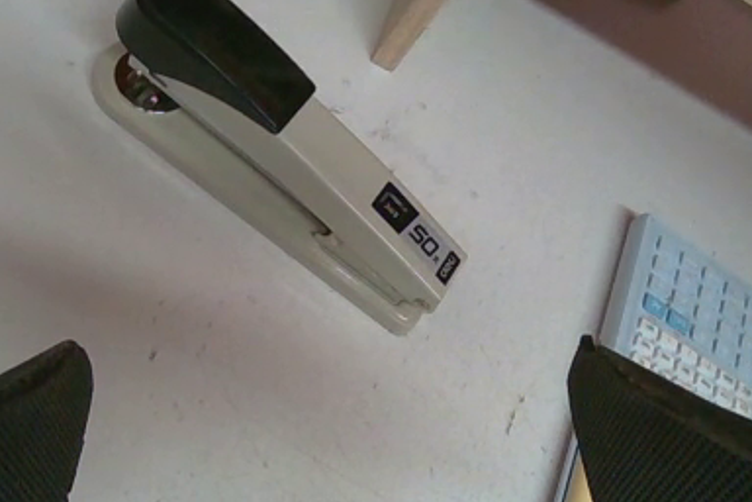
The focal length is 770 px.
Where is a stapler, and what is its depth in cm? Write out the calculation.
Position in the image: (194, 79)
Opposite edges: (117, 16), (449, 282)
Size in the image = √((449 − 117)² + (282 − 16)²) = 425 px
True size ≈ 14.0 cm
Depth = focal length × true size ÷ size in the image = 770 × 14.0 ÷ 425 = 25.4 cm
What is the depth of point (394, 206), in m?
0.263
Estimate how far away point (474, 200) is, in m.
0.330
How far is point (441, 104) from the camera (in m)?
0.344
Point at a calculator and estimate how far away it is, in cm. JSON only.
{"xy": [686, 316], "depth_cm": 33.2}
